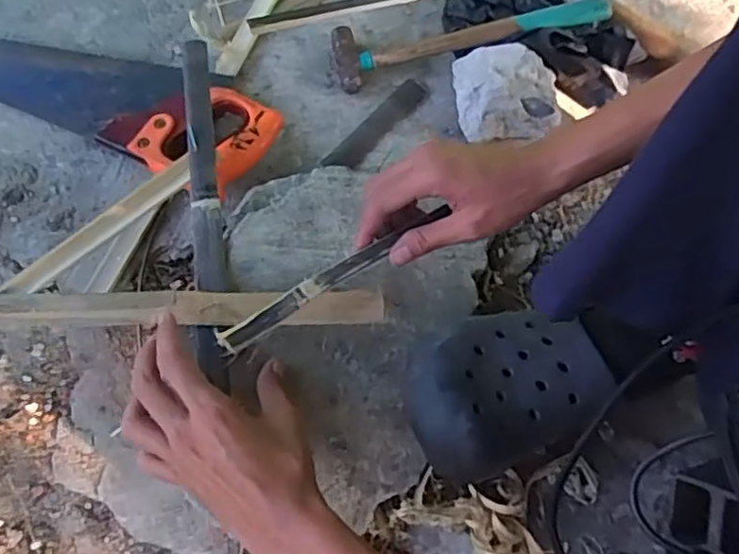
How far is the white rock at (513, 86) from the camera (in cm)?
64.6
